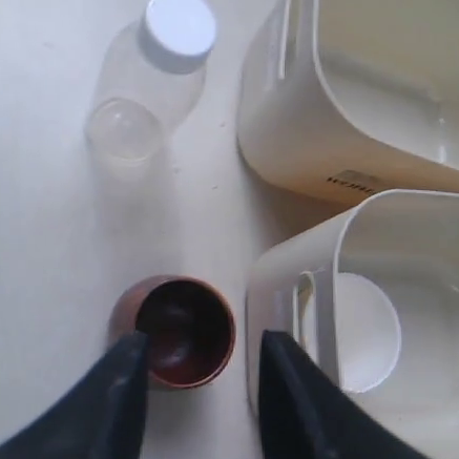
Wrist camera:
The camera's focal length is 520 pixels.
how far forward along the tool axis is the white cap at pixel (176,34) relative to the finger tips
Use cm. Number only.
17.6
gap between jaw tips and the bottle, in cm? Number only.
19.5
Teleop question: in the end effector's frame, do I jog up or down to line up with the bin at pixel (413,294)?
down
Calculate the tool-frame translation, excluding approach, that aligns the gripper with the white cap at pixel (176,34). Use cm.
left: 1.4, up: 7.3
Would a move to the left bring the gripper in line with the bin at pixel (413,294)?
no
